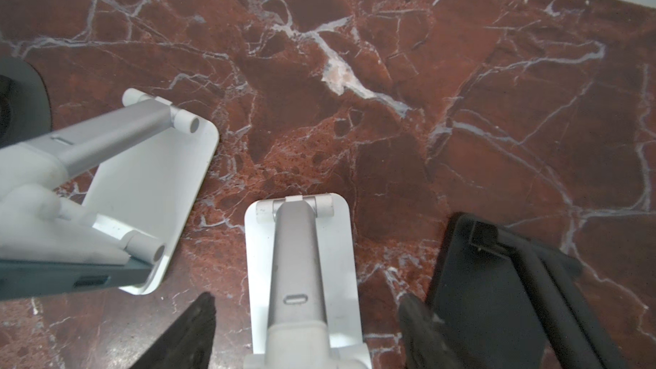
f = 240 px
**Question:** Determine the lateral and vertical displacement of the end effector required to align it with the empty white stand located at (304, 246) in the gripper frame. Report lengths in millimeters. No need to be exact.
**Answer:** left 1; up 6

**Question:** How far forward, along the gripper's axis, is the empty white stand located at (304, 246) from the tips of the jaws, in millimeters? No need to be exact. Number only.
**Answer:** 23

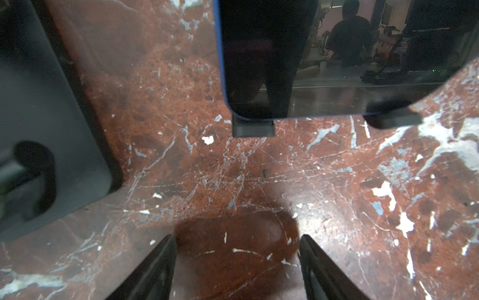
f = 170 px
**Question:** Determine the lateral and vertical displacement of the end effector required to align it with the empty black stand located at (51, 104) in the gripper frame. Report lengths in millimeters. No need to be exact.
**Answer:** left 97; up 68

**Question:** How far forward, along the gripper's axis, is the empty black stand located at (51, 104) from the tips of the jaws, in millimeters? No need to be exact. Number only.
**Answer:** 25

